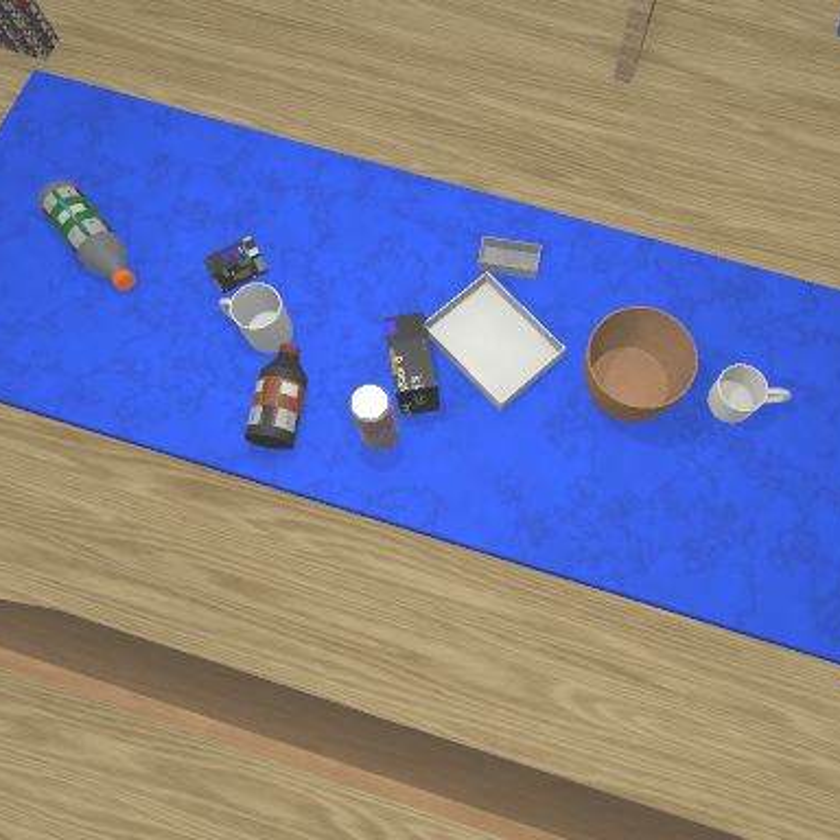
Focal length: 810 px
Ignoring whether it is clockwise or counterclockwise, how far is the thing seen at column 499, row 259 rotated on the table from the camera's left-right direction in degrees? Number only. 11
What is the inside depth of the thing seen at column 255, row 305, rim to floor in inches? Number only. 3.2
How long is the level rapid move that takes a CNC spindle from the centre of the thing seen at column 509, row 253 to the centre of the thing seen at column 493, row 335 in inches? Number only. 5.6
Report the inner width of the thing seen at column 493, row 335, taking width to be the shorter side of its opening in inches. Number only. 4.9
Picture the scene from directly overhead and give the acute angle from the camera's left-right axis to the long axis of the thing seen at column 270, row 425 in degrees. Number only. 81
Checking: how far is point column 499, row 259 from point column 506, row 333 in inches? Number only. 5.0
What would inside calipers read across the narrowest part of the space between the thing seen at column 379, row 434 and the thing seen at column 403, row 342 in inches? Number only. 0.5
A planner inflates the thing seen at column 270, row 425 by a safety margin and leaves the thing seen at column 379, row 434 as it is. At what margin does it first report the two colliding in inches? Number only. 3.3
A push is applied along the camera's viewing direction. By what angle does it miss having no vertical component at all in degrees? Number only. 71
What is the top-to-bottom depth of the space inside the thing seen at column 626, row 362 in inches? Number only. 4.0
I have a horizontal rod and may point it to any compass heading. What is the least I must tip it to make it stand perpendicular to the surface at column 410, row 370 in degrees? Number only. 90
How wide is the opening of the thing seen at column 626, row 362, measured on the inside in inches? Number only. 5.7
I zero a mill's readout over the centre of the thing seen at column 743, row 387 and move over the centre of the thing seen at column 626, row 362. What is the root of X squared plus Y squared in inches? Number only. 6.0
